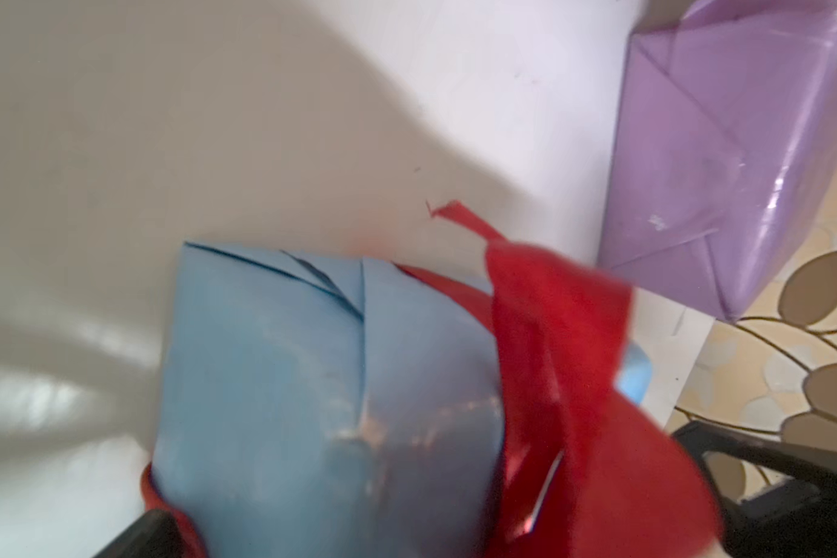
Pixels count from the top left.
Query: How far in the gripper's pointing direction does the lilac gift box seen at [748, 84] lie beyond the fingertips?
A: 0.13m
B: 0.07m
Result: A
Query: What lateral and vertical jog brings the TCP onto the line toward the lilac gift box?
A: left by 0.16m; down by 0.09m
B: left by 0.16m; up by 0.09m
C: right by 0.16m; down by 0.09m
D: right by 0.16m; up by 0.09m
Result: D
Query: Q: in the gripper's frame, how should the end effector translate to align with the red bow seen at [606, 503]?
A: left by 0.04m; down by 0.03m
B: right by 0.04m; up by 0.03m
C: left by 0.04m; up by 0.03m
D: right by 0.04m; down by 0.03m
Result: B
